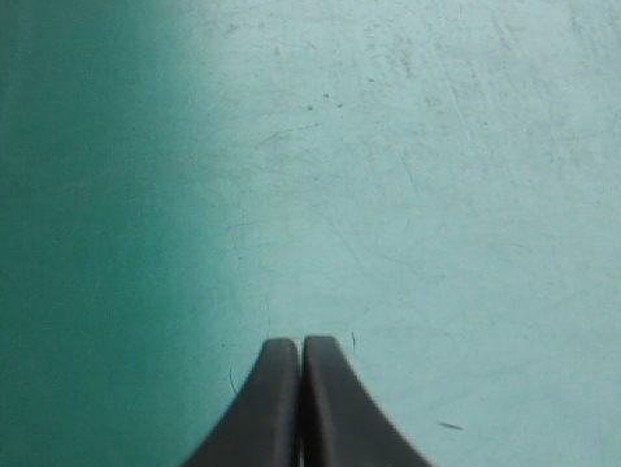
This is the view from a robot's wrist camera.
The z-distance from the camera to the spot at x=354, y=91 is 13.6in.
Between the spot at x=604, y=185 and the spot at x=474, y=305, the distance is 4.0in.
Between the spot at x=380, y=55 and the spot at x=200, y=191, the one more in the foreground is the spot at x=200, y=191.
